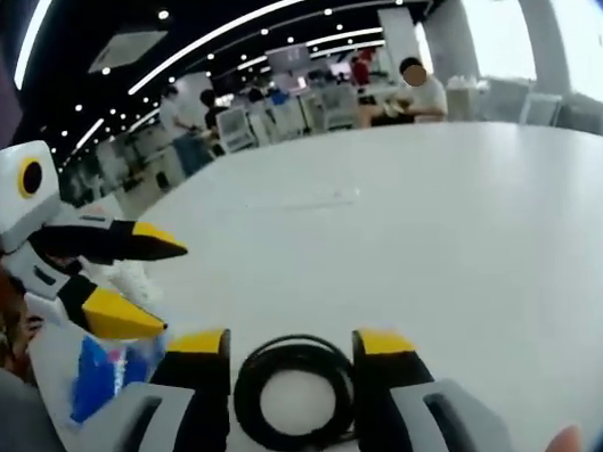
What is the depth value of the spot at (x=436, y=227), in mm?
~304 mm
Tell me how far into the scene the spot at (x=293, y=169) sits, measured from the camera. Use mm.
~672 mm
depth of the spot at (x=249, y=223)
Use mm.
~459 mm
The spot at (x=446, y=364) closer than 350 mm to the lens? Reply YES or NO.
YES
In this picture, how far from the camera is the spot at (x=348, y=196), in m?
~0.447 m
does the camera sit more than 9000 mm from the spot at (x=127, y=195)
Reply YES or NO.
NO
